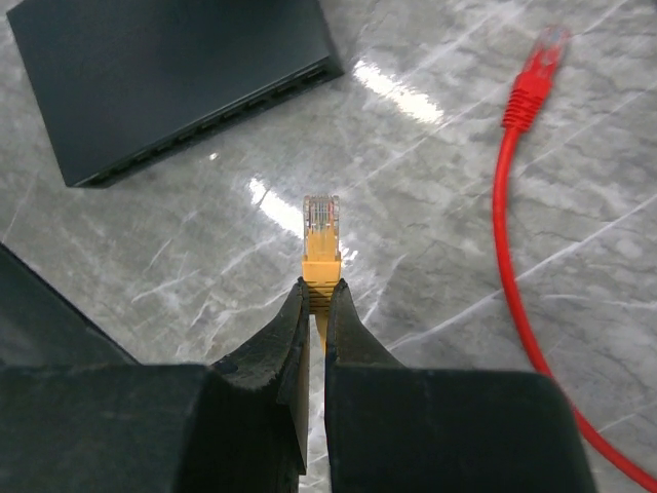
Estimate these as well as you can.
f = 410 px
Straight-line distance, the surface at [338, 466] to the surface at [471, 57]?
18.8 cm
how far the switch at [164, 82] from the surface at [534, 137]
17.2 cm
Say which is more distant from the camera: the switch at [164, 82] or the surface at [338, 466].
the switch at [164, 82]
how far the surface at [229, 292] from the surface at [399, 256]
9.6 cm
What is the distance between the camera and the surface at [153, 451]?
3.0 cm
